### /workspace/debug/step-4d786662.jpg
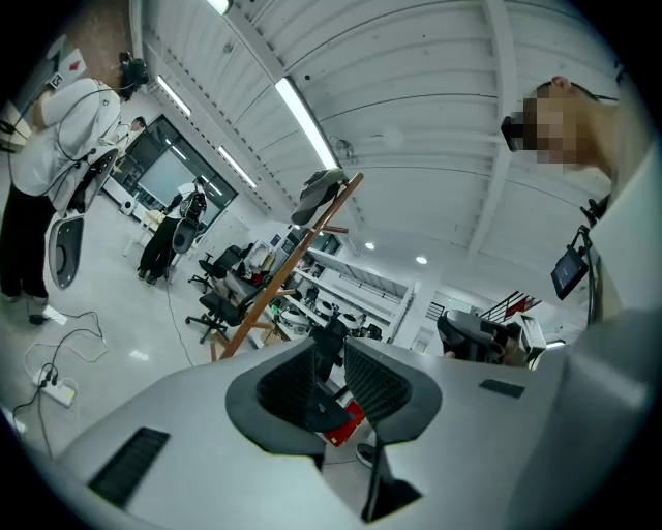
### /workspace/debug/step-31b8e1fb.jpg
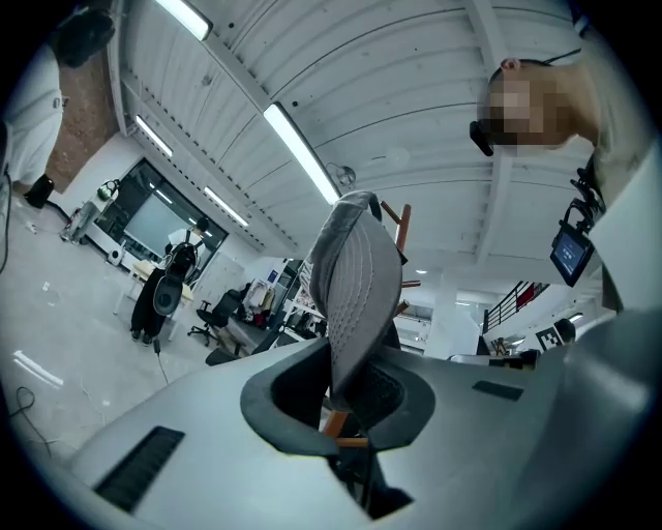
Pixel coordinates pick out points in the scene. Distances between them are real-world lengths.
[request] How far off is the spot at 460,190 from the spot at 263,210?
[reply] 3.43 m.
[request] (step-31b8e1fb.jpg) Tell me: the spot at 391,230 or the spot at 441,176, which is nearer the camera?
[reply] The spot at 441,176.
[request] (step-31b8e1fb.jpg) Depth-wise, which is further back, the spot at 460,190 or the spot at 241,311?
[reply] The spot at 241,311.
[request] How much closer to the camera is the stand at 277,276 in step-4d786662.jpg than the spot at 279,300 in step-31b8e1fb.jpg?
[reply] 5.40 m.
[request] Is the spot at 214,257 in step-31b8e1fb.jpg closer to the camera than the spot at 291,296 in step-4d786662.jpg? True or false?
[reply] False.
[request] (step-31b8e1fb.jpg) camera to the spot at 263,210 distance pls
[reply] 3.17 m.
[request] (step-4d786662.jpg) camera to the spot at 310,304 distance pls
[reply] 2.44 m.
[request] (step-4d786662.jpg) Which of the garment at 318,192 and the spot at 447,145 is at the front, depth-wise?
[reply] The garment at 318,192.
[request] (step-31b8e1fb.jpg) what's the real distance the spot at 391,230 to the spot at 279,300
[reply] 5.01 m.
